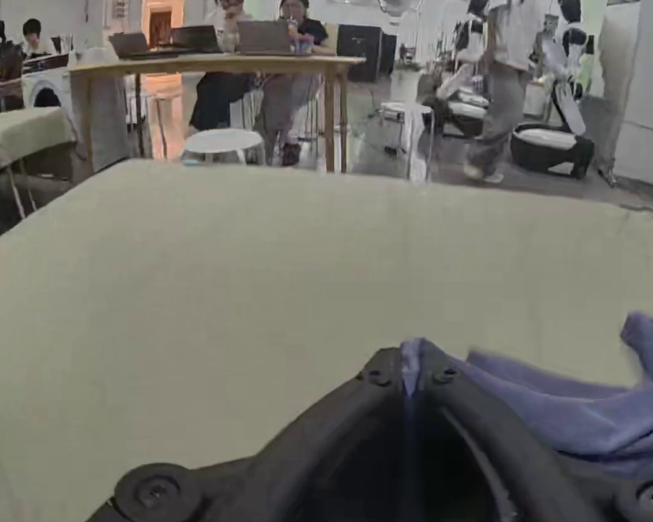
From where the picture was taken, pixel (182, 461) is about 28.0 centimetres away.
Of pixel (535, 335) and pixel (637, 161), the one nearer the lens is pixel (535, 335).
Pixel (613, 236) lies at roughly 61.0 centimetres from the camera.
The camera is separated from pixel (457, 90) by 315.2 centimetres.
